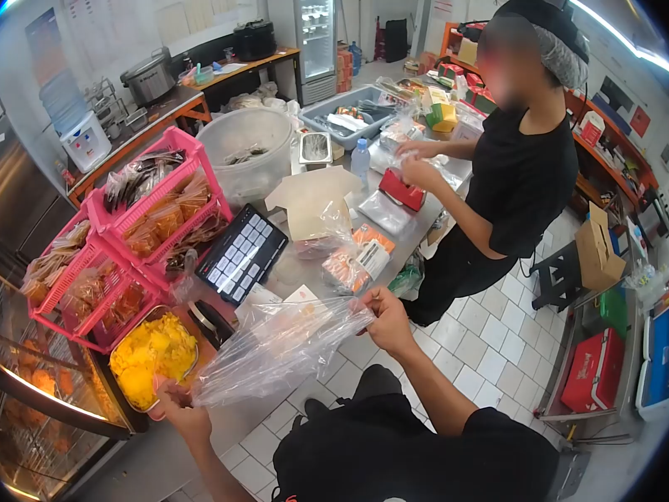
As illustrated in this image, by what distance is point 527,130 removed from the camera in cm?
41.6

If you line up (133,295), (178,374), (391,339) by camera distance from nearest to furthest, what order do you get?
(391,339), (178,374), (133,295)

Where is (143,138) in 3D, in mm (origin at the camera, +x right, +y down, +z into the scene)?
(-1277, -757, 1253)

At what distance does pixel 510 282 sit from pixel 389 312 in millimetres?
1766

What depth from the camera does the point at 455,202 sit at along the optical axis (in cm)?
53.3

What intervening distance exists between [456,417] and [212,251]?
0.656 meters

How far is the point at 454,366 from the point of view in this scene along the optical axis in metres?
1.316

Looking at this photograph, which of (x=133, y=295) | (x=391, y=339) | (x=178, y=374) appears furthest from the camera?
(x=133, y=295)

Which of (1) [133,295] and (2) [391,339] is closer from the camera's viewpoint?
(2) [391,339]

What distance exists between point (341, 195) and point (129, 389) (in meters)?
0.837

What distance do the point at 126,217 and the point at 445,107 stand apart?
1.330m

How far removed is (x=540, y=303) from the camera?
1.499 m

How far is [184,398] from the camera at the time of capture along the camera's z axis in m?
0.366

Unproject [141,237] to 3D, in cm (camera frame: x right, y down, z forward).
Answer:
(-45.8, -3.1, 48.7)

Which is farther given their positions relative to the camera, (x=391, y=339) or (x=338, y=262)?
(x=338, y=262)

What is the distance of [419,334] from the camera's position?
57.26 inches

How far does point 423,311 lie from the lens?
126.7 centimetres

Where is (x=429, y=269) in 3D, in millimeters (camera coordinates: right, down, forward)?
(440, 85, 1140)

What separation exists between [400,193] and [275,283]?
0.486 m

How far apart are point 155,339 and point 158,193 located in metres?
0.364

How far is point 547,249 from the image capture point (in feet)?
6.115

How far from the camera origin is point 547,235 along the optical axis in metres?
1.888
